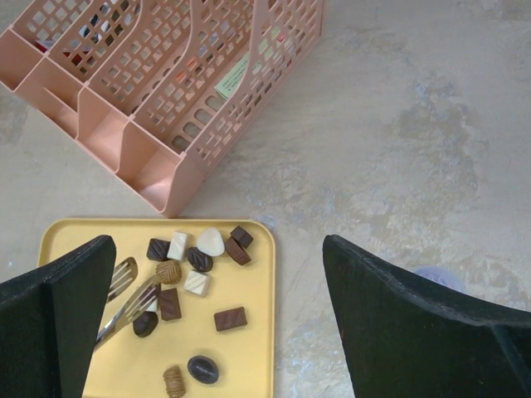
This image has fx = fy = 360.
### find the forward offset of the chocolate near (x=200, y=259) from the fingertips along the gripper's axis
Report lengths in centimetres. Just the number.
13.1

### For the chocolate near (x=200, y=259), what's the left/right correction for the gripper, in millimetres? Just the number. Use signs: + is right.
-23

